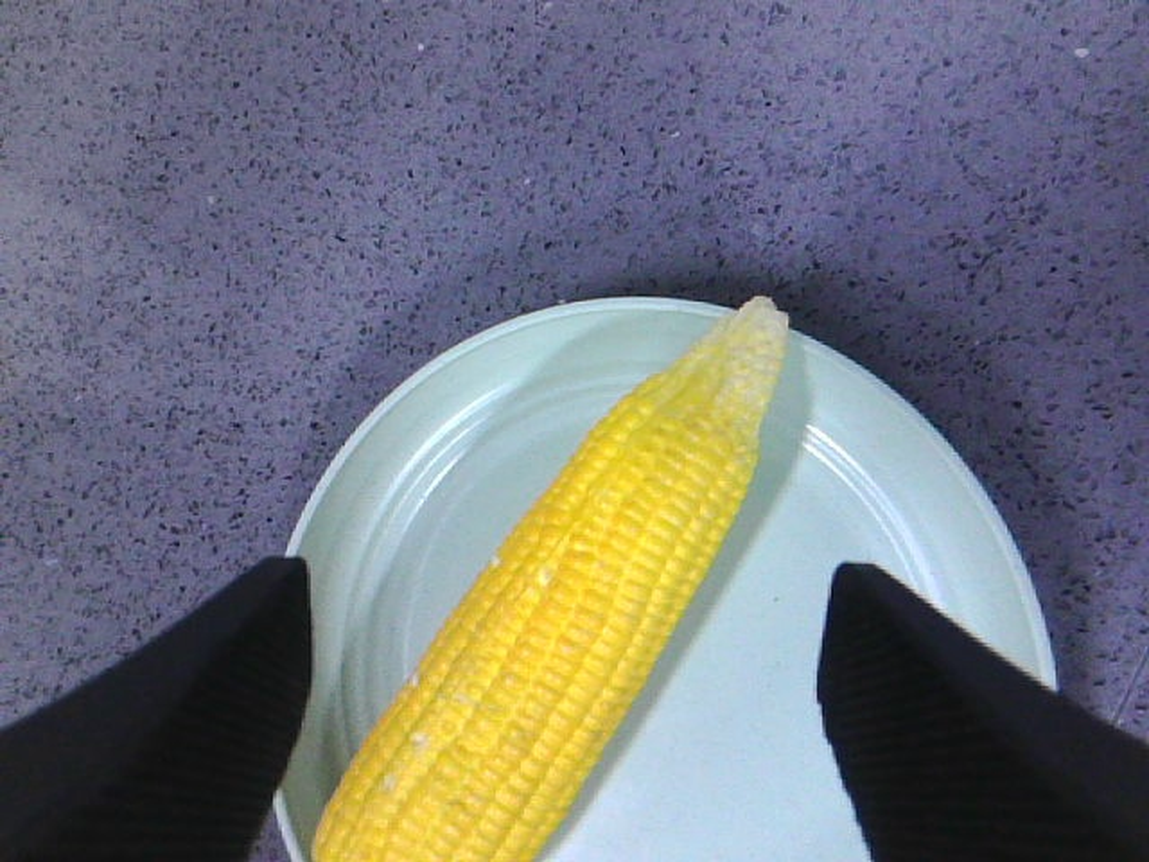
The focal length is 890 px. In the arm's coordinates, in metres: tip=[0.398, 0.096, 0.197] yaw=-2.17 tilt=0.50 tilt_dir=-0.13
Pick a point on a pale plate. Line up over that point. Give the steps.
Pale plate: pixel (715, 771)
Going straight down, the gripper lands at: (654, 563)
Gap right in the picture ~ 0.012 m
Gap up in the picture ~ -0.053 m
Picture right, in the arm's axes = (cos(yaw), sin(yaw)) = (cos(-2.17), sin(-2.17)) = (-0.564, -0.826)
Picture up, in the arm's axes = (-sin(yaw), cos(yaw)) = (0.826, -0.564)
Move = gap right * picture right + gap up * picture up = 0.012 * (-0.564, -0.826) + (-0.053) * (0.826, -0.564) = (-0.051, 0.020) m
Goal = tip + move = (0.398, 0.096) + (-0.051, 0.020) = (0.347, 0.116) m
Length of the move = sqrt((-0.051)**2 + 0.020**2) = 0.055 m
Lined up before the move (within 0.02 m)? 0.055 >= 0.02, so no
